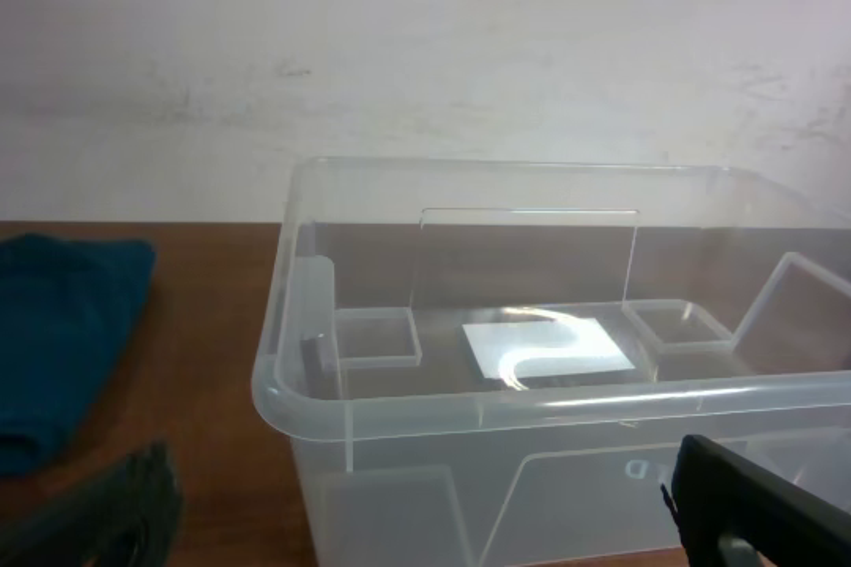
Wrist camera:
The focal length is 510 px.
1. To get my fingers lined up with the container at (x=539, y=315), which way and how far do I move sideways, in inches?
Right by 3.8 in.
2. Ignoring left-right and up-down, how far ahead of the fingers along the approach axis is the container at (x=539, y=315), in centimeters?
Approx. 33.0 cm.
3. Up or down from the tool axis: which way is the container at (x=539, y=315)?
Down.
